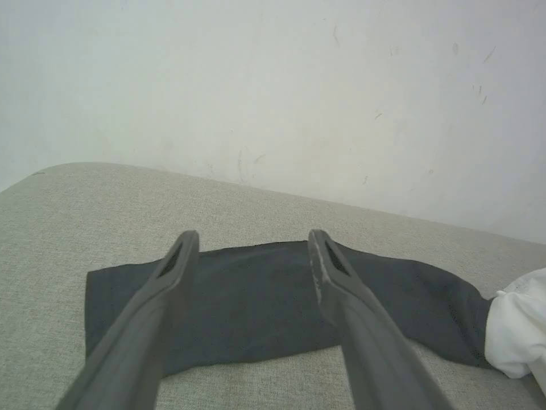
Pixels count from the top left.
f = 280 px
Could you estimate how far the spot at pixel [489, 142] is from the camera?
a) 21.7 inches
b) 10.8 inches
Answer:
a) 21.7 inches
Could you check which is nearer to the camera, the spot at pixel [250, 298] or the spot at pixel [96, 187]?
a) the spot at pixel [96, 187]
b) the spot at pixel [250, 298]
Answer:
b) the spot at pixel [250, 298]
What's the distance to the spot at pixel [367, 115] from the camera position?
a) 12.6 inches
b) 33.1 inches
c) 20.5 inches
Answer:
c) 20.5 inches
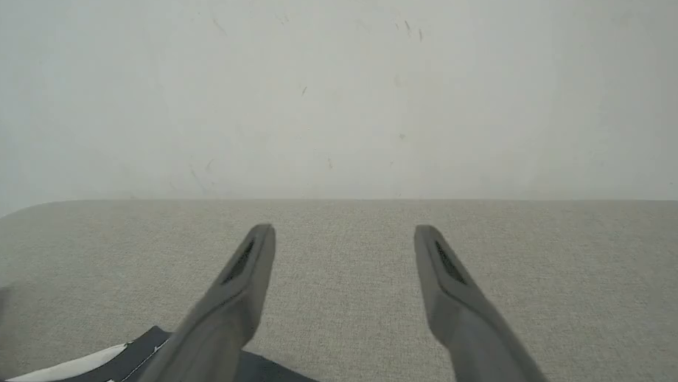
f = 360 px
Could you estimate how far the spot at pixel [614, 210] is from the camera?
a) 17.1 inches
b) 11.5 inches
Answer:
a) 17.1 inches
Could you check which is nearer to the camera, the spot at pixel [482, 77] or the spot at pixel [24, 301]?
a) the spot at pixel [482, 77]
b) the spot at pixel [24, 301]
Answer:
b) the spot at pixel [24, 301]
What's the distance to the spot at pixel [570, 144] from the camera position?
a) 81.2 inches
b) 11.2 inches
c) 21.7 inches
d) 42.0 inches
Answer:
c) 21.7 inches
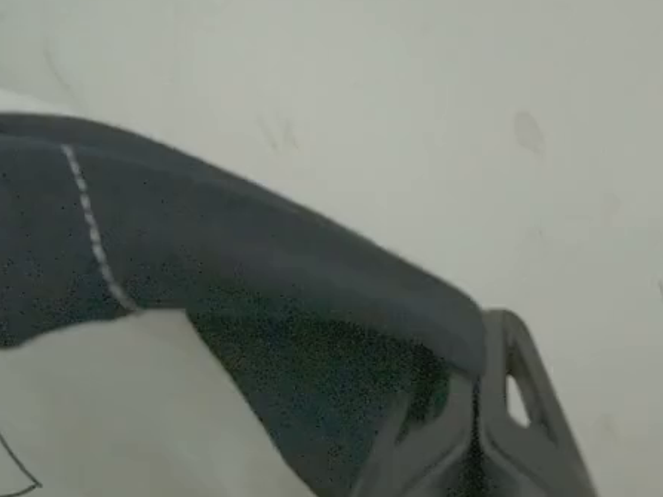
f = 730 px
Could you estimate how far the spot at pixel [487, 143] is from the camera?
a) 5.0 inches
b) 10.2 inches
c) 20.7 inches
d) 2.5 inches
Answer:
b) 10.2 inches
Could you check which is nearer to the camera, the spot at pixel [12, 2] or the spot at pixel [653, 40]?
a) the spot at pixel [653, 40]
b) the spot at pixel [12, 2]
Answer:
a) the spot at pixel [653, 40]
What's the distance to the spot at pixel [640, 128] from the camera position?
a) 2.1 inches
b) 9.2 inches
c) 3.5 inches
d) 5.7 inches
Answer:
b) 9.2 inches
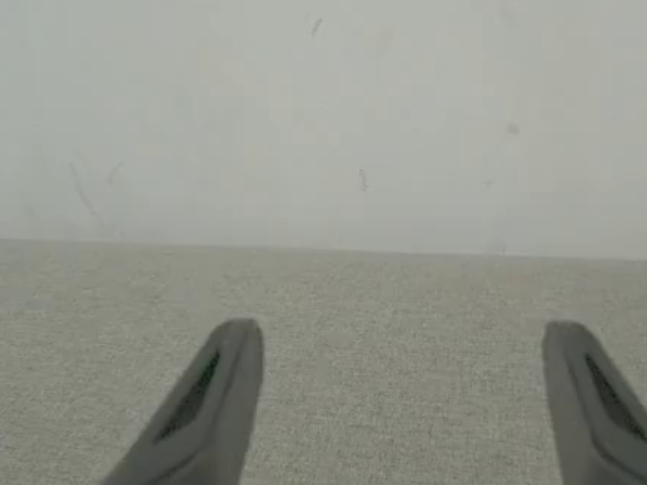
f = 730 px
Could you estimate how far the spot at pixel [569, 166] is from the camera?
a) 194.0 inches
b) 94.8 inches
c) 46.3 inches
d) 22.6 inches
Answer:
d) 22.6 inches
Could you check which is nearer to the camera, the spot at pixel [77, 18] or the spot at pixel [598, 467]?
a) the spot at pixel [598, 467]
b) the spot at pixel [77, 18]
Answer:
a) the spot at pixel [598, 467]
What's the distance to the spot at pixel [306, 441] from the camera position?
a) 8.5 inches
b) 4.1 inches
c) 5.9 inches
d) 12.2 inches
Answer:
d) 12.2 inches
